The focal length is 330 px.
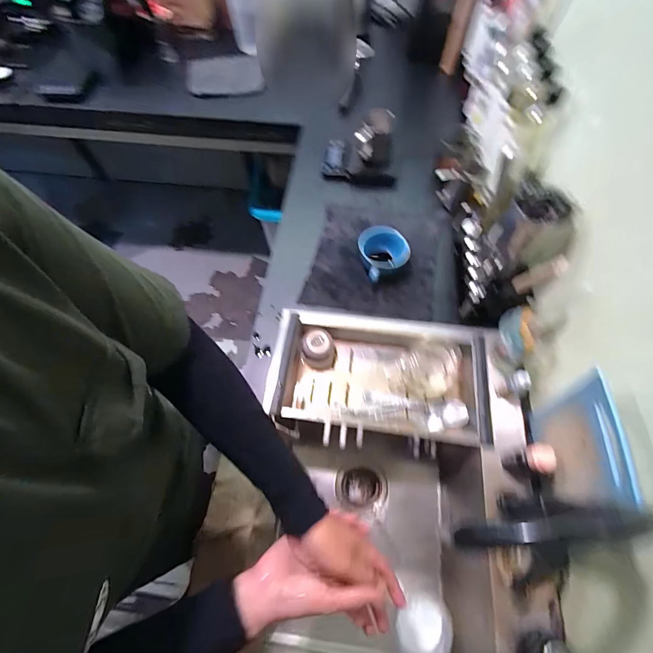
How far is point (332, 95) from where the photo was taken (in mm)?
1313

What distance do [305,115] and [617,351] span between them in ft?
4.62

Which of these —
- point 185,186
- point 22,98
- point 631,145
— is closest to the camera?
point 631,145

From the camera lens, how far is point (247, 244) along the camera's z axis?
208.7 centimetres

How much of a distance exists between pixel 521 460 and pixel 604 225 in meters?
0.46

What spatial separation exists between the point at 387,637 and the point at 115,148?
2.44m

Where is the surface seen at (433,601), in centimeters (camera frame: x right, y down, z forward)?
(17.9, 46.2, 55.7)

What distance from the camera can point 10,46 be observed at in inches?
43.19

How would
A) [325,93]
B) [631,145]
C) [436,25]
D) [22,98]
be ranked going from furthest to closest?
[325,93], [436,25], [22,98], [631,145]

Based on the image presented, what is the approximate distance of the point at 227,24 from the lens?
110.3 centimetres

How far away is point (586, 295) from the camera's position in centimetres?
66.4

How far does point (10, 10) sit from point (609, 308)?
72.83 inches

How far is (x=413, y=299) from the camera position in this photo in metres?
0.69

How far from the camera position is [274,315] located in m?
0.68

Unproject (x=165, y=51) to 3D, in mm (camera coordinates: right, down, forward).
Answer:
(-501, -858, 1035)

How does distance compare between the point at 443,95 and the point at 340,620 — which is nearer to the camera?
the point at 340,620

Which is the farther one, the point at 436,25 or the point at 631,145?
the point at 436,25

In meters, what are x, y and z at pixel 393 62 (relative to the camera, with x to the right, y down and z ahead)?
(0.252, -0.996, 1.253)

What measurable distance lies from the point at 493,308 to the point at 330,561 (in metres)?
0.50

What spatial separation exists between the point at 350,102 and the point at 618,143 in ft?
3.41

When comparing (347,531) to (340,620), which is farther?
(340,620)

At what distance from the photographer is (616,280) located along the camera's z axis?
0.63 meters

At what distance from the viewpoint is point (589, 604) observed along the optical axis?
400mm
